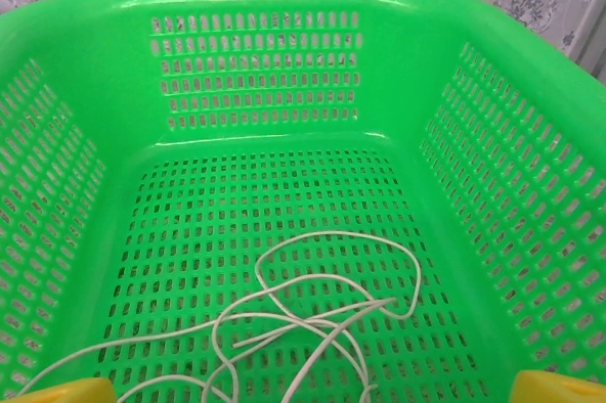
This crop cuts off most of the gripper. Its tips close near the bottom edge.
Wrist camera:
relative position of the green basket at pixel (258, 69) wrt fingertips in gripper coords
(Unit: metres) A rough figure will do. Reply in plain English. 0.03 m left, 0.06 m up and 0.20 m forward, relative to the hand.
